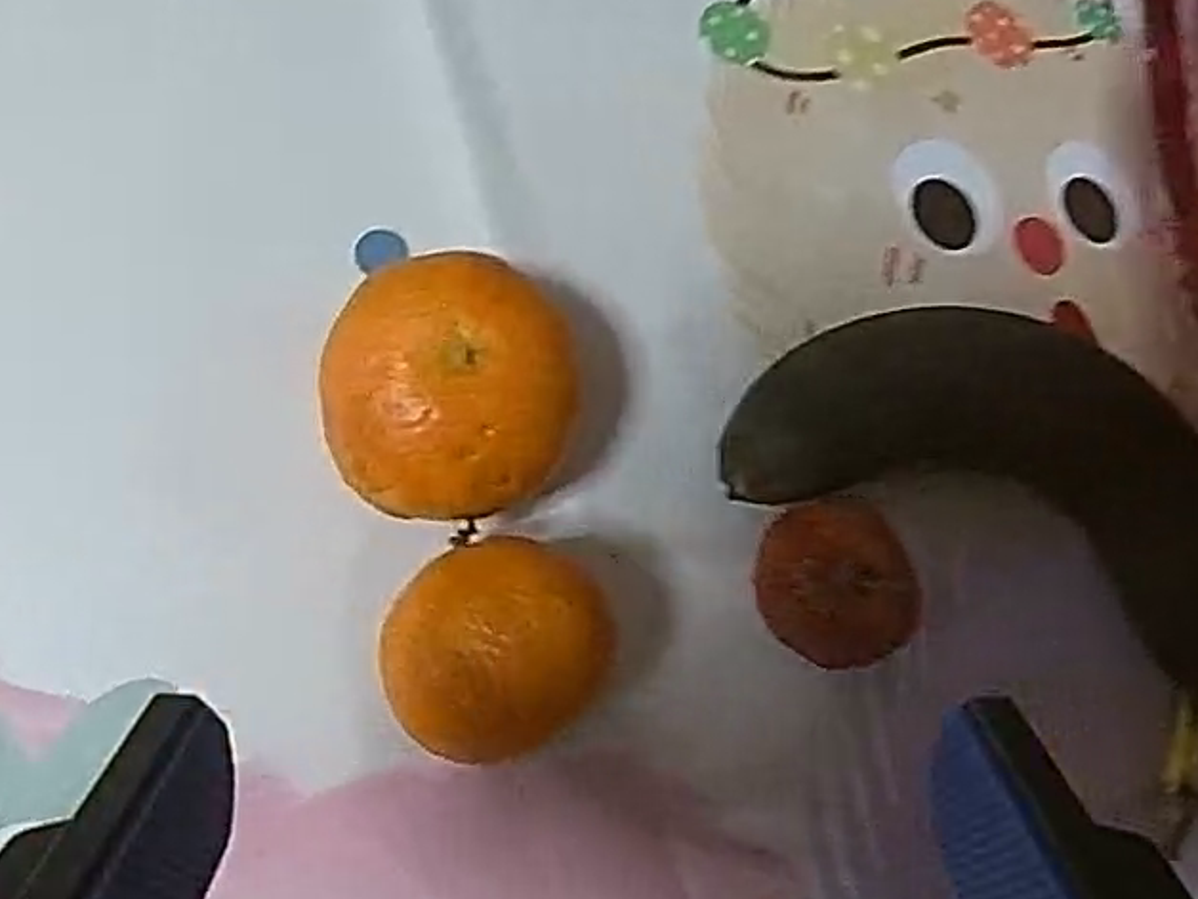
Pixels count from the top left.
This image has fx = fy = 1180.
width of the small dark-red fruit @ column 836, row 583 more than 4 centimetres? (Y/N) N
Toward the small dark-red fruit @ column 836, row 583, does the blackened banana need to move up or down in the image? down
